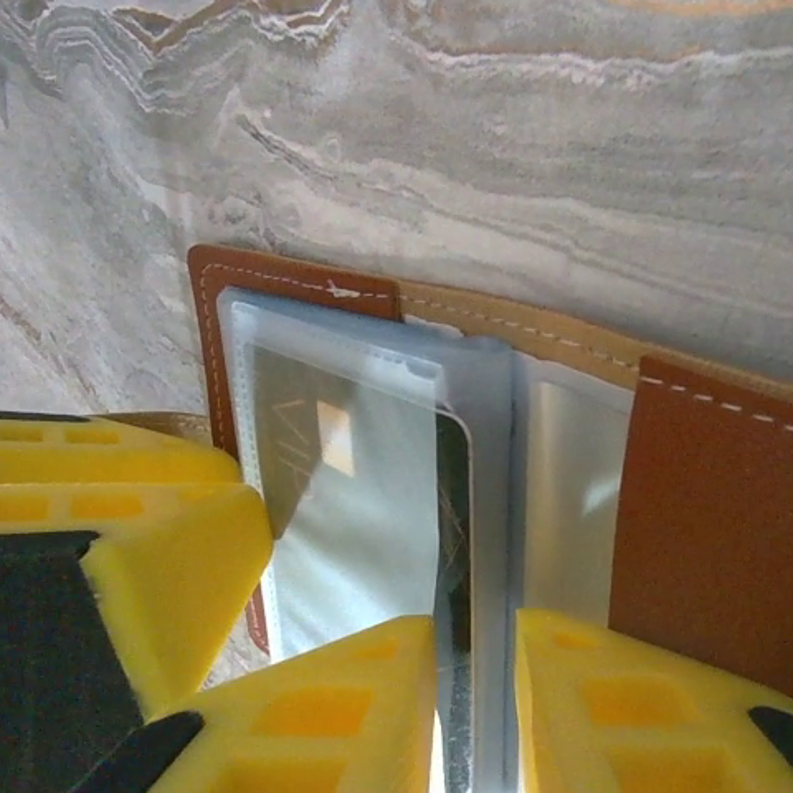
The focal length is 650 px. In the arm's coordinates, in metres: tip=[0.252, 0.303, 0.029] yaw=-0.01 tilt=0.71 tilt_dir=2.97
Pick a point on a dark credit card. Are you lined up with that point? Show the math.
Dark credit card: at (455, 529)
Going straight down, the gripper lands at: (475, 641)
Error right in the picture ≈ -0.003 m
Error up in the picture ≈ 0.017 m
Picture right, in the arm's axes = (cos(yaw), sin(yaw)) = (cos(-0.01), sin(-0.01)) = (1.000, -0.010)
Picture up, in the arm's axes = (-sin(yaw), cos(yaw)) = (0.010, 1.000)
Move = error right × picture right + error up × picture up = -0.003 × (1.000, -0.010) + 0.017 × (0.010, 1.000) = (-0.003, 0.017) m
Goal = tip + move = (0.252, 0.303) + (-0.003, 0.017) = (0.249, 0.320) m
Distance to move = √((-0.003)² + 0.017²) = 0.017 m
Lined up (within 0.02 m)? 0.017 < 0.02, so yes
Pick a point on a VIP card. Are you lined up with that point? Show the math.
VIP card: at (342, 479)
Going straight down, the gripper lands at: (475, 641)
Error right in the picture ≈ -0.028 m
Error up in the picture ≈ 0.018 m
Picture right, in the arm's axes = (cos(yaw), sin(yaw)) = (cos(-0.01), sin(-0.01)) = (1.000, -0.010)
Picture up, in the arm's axes = (-sin(yaw), cos(yaw)) = (0.010, 1.000)
Move = error right × picture right + error up × picture up = -0.028 × (1.000, -0.010) + 0.018 × (0.010, 1.000) = (-0.028, 0.018) m
Goal = tip + move = (0.252, 0.303) + (-0.028, 0.018) = (0.224, 0.321) m
Distance to move = √((-0.028)² + 0.018²) = 0.033 m
Lined up (within 0.02 m)? 0.033 ≥ 0.02, so no
